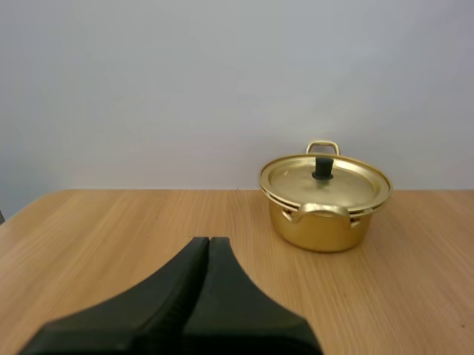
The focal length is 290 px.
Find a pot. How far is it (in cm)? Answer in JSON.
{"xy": [324, 196], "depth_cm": 33.9}
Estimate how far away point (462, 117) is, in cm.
45.1
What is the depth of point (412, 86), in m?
0.43
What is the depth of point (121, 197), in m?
0.49
